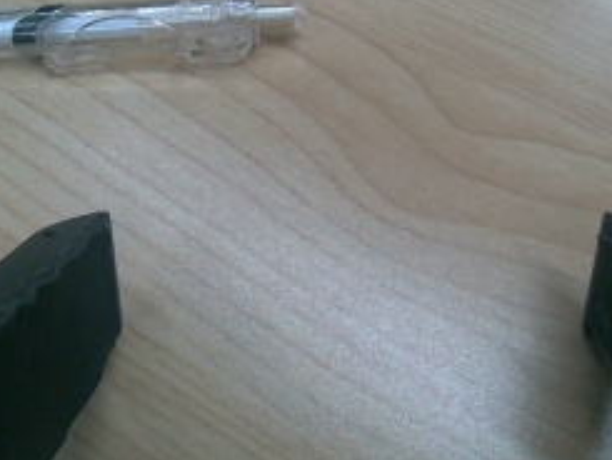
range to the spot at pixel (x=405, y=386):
10 centimeters
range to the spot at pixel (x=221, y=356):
10 centimeters
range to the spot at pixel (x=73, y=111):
12 centimeters
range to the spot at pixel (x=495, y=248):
11 centimeters
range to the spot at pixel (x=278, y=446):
9 centimeters
